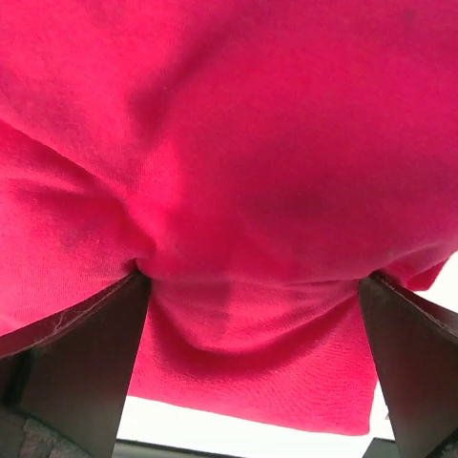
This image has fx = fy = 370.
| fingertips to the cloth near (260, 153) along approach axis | 18 mm |
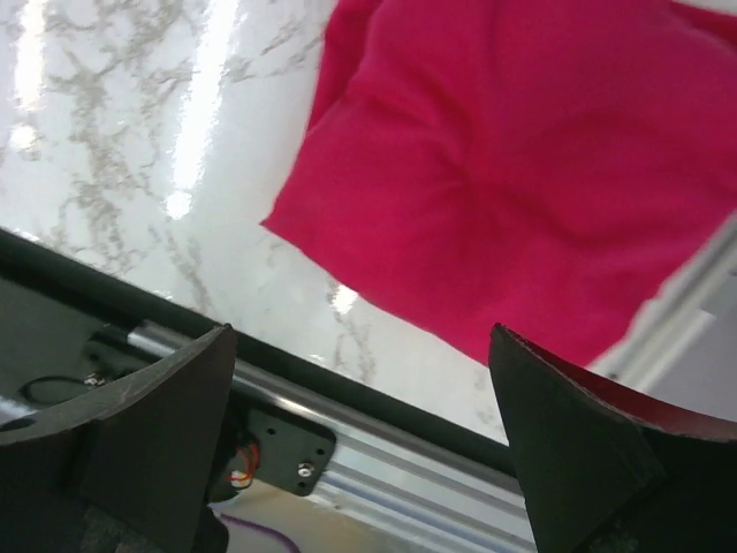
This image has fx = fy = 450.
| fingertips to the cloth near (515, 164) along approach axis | 115 mm |
